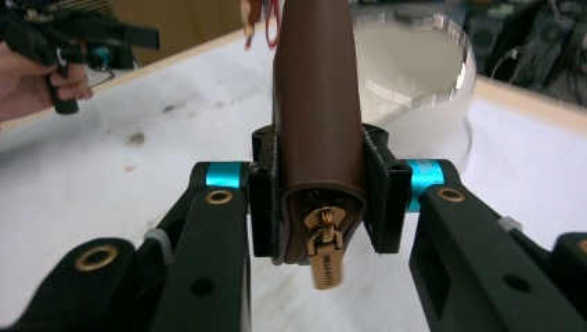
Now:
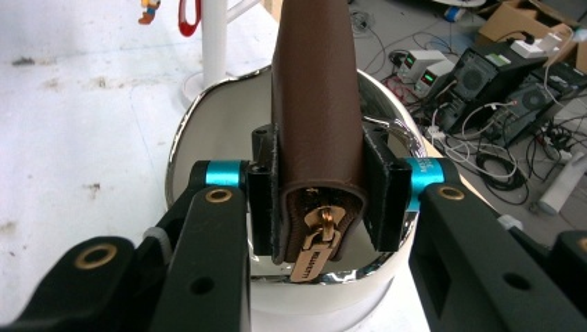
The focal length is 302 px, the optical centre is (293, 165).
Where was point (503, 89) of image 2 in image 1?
[517, 34]
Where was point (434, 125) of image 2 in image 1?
hidden
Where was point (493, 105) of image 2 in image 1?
[514, 51]
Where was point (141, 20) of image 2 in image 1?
[245, 48]
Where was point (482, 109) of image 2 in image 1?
[504, 62]
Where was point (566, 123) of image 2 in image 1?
out of view
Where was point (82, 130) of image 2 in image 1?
[225, 132]
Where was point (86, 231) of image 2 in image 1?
hidden
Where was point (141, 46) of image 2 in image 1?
[230, 79]
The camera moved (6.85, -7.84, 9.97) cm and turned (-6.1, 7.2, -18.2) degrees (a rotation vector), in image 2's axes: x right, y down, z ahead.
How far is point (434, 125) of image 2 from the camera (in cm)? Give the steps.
In image 1: hidden, so can't triangulate
Depth by eye ~ 148.2 cm
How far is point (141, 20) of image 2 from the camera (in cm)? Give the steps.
In image 1: (245, 48)
Lens distortion: small
Without the rotation = (245, 48) rotated by (6.1, -7.2, 18.2) degrees = (250, -9)
Shift in x = 250 - 141 = 109 px
Pixels from centre = 250 - 293 = -43 px
Depth = (focal length * move right - pixels from centre * move ahead) / shift = (302 * 6.85 - (-43) * 9.97) / 109 = (2068.7 - (-428.71)) / 109 = 2497.41 / 109 = 22.9 cm
